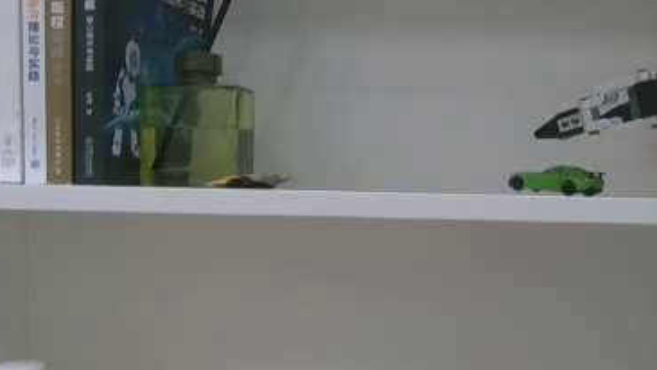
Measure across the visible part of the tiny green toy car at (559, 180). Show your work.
True size ≈ 7.9 cm
Edge pixels: (508, 180), (602, 180)
Size in pixels = 602 − 508 = 94 px
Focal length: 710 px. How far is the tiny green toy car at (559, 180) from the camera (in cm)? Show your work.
Depth = focal length × true size ÷ size in pixels = 710 × 7.9 ÷ 94 = 59.7 cm
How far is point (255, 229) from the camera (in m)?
0.74
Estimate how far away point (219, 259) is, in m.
0.75
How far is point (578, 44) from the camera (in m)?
0.73
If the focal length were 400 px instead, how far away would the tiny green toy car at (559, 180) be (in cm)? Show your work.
Depth = focal length × true size ÷ size in pixels = 400 × 7.9 ÷ 94 = 33.6 cm
